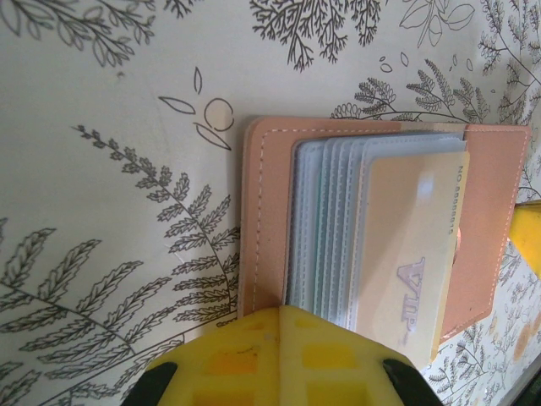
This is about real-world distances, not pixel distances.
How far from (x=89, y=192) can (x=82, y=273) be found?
0.053 ft

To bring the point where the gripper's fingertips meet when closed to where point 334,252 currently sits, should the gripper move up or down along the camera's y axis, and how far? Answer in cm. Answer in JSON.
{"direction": "up", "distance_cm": 2.0}

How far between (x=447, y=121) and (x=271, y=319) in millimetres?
110

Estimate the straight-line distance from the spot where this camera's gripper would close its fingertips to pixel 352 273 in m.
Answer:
0.03

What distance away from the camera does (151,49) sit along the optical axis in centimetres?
6.3

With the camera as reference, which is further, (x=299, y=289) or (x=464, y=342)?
(x=464, y=342)

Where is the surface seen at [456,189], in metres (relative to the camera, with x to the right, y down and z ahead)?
(0.069, -0.005, 0.124)

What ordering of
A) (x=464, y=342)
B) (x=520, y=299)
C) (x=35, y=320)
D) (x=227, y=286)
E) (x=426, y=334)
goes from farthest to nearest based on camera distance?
1. (x=520, y=299)
2. (x=464, y=342)
3. (x=426, y=334)
4. (x=227, y=286)
5. (x=35, y=320)

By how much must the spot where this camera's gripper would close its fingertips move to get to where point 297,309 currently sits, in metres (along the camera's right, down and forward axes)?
(0.005, -0.006, -0.006)

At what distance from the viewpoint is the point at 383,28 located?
10.0cm

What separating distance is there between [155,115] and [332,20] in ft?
0.18

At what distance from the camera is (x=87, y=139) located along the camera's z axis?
0.195ft

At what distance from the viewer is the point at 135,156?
0.213 feet

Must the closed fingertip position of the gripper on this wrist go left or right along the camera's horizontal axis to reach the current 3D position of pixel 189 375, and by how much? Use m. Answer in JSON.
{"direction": "left", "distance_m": 0.017}

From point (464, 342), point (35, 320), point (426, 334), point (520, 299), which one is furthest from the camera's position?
point (520, 299)

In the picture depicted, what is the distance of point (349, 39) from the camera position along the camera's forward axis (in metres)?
0.09

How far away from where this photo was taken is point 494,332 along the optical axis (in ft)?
0.80

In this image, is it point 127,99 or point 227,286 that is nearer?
point 127,99

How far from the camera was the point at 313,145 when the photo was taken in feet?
0.27

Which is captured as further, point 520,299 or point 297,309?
point 520,299

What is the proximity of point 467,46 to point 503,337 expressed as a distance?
237 millimetres

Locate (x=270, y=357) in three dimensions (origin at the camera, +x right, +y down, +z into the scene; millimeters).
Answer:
(0, 31, 65)

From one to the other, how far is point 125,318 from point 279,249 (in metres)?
0.04

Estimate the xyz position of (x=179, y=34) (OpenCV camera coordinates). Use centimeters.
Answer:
(-1.9, -3.4, 6.5)

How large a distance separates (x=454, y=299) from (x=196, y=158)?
155mm

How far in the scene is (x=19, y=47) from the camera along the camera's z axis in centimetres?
5.1

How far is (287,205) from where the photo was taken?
8.5cm
